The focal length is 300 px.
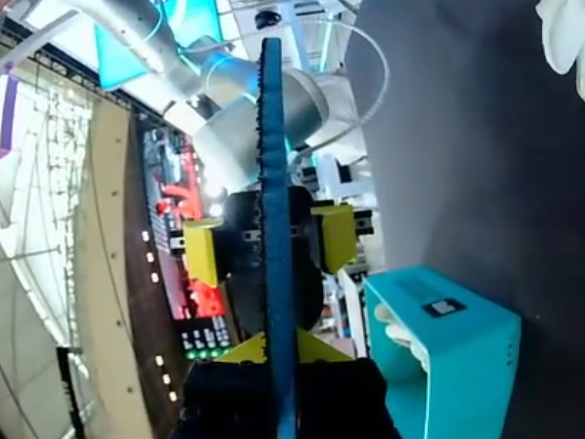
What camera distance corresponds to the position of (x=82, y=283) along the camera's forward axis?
163.74 inches

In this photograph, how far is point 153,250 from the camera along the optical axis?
6.050 m

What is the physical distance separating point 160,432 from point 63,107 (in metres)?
6.506

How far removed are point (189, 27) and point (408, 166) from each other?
1153 mm

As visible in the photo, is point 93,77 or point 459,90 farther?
point 93,77

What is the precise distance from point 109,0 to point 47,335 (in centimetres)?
505.5

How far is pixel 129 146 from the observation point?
5773 mm

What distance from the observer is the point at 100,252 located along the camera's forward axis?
15.317 ft

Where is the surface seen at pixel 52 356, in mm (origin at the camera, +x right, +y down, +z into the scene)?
(-3699, 2153, 3214)

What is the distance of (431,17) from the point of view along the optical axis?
1.136 feet

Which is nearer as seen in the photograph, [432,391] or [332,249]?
[332,249]

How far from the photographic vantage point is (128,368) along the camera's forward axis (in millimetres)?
4536

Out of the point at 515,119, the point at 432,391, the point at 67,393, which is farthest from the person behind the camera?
the point at 67,393

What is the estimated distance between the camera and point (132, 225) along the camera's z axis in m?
5.573

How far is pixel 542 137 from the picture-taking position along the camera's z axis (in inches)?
8.50

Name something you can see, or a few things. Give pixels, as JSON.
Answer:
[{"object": "insole", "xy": [272, 223]}]

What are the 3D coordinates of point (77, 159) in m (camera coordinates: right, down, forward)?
(-3.847, -1.066, 4.369)

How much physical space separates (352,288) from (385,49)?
1838 millimetres
